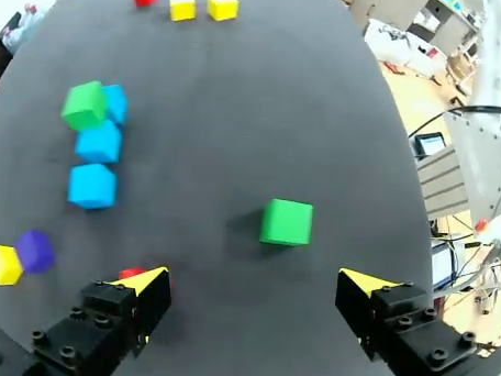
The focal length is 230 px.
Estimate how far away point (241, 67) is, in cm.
24.1
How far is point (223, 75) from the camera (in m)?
0.234
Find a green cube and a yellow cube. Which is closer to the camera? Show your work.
Green cube: pixel (287, 225), depth ~ 16.5 cm
Yellow cube: pixel (223, 6), depth ~ 24.1 cm
Compare the depths: 16.5 < 24.1
Answer: green cube
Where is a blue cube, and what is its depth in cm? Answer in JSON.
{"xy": [93, 183], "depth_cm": 15.3}
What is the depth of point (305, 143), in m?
0.222
